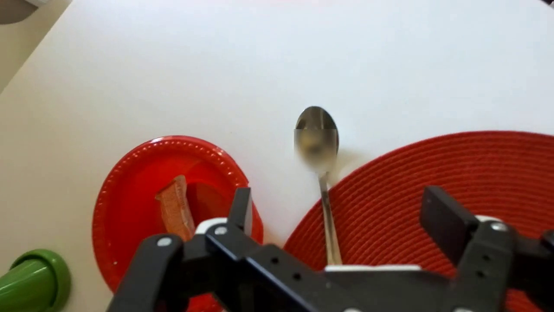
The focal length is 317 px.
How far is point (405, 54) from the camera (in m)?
0.266
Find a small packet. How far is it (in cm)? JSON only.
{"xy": [176, 207], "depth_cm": 28.7}
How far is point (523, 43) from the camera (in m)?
0.246
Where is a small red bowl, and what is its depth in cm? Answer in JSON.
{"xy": [126, 203], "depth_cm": 27.9}
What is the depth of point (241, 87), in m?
0.298
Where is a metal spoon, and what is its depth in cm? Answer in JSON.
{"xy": [332, 226], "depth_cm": 26.0}
